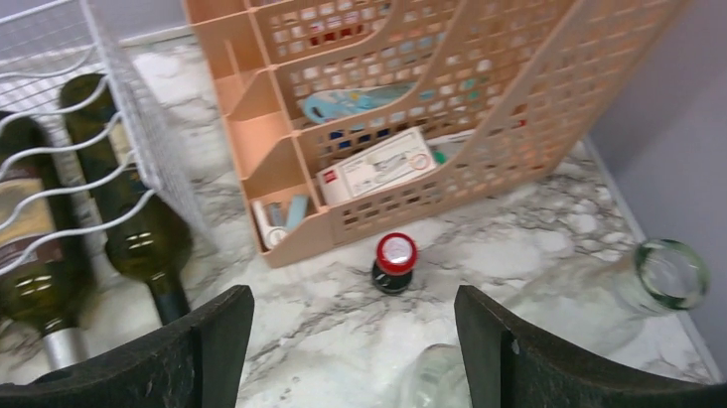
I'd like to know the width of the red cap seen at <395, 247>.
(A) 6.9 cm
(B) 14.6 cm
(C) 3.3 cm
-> C
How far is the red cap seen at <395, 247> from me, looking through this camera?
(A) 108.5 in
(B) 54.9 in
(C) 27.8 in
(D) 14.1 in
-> D
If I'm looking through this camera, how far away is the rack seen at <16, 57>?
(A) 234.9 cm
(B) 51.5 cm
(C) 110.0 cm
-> B
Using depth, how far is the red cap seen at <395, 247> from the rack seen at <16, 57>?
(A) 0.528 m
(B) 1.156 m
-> A
